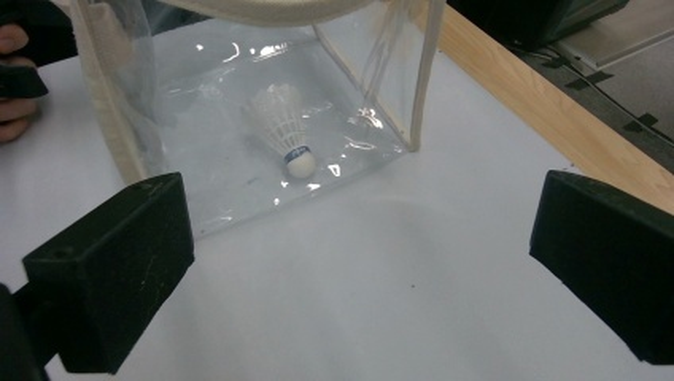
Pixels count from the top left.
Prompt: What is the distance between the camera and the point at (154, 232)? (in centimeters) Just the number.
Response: 7.3

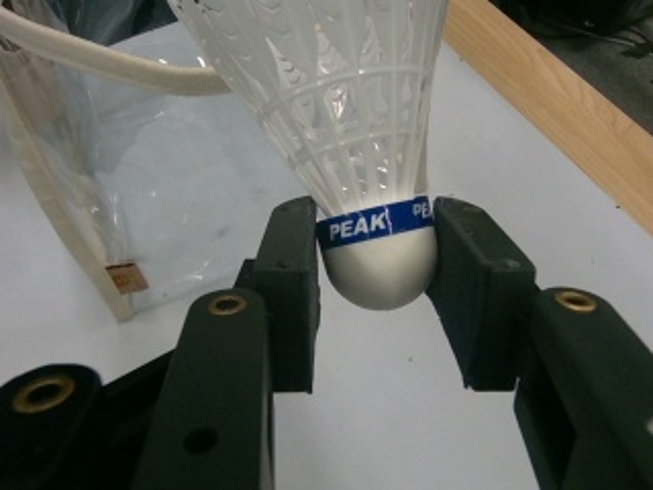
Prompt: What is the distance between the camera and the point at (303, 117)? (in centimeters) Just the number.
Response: 9.7

